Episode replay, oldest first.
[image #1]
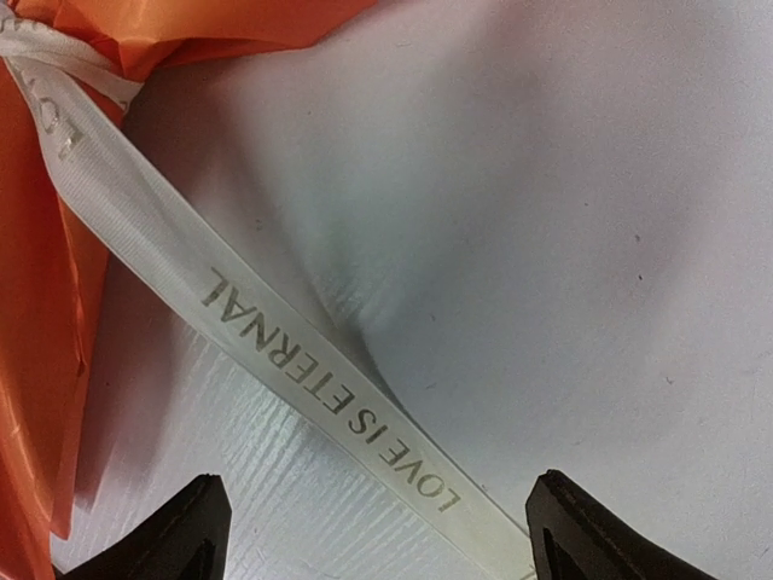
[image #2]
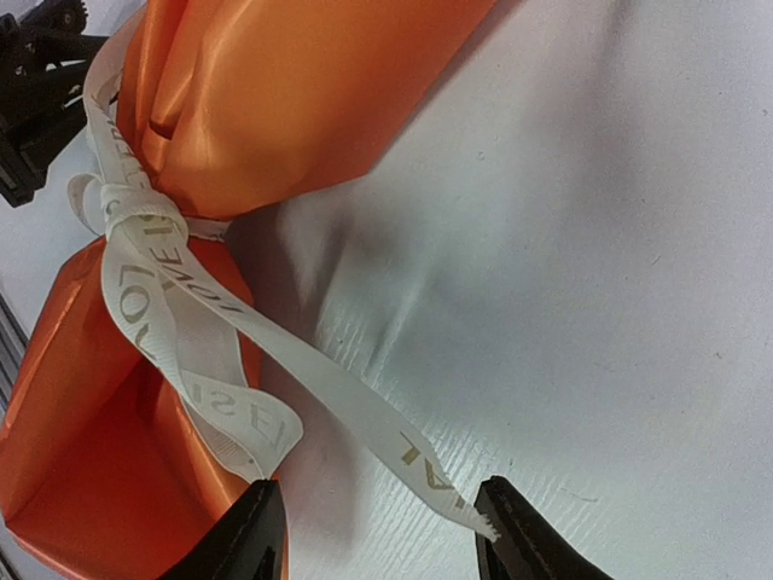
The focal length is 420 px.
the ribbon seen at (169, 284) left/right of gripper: left
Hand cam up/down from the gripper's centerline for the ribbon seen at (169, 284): up
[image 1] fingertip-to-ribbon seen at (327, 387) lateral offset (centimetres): 2 to the left
